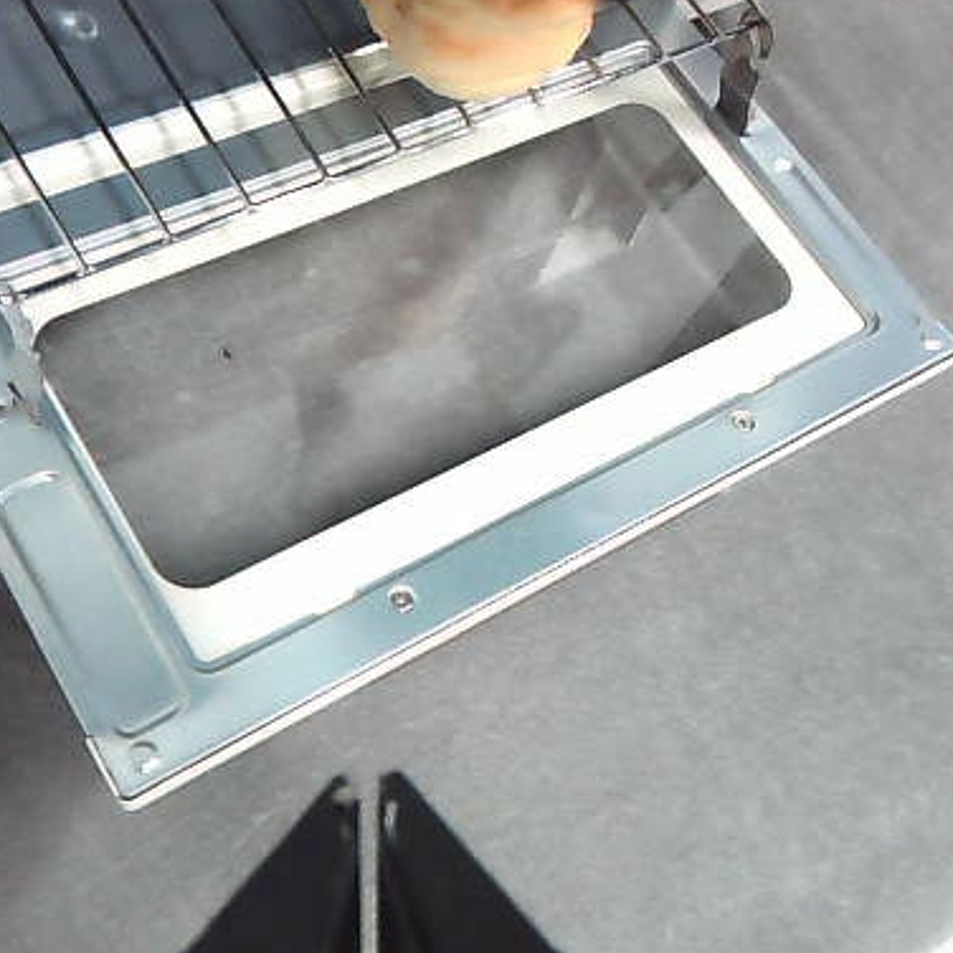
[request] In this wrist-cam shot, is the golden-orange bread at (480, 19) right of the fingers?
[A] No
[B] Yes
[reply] B
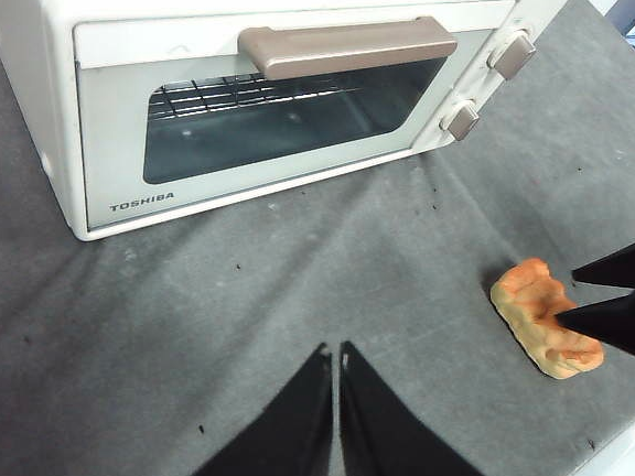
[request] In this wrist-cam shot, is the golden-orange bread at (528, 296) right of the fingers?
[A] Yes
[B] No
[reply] A
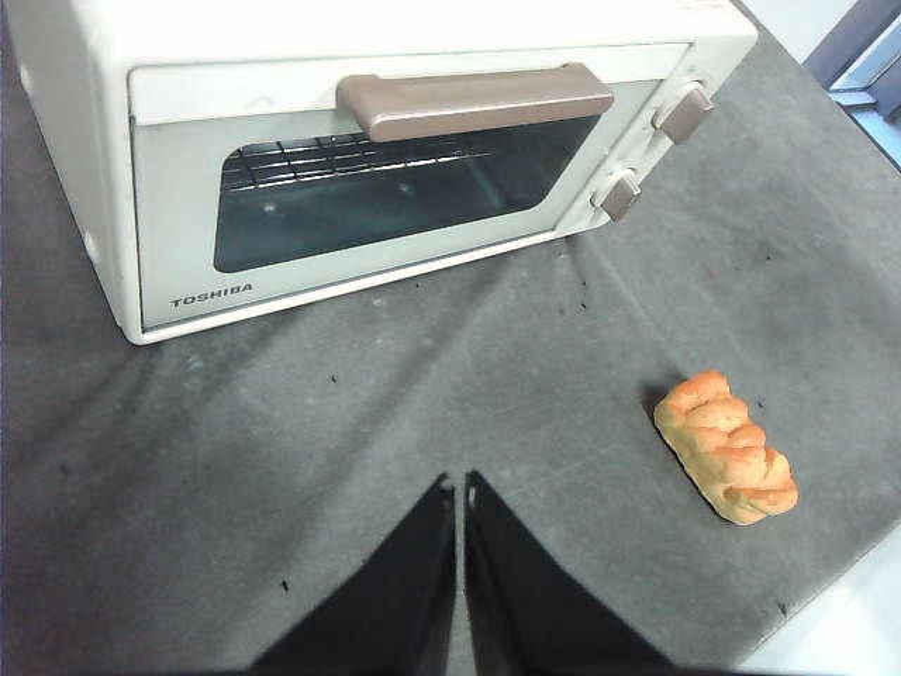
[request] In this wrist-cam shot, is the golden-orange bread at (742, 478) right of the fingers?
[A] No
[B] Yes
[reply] B
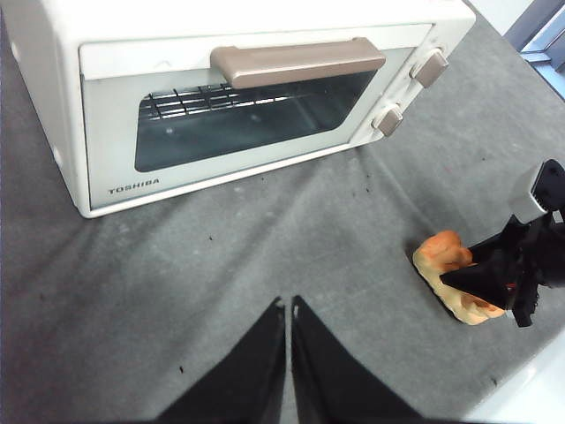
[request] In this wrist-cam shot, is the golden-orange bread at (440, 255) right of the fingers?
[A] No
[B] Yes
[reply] B
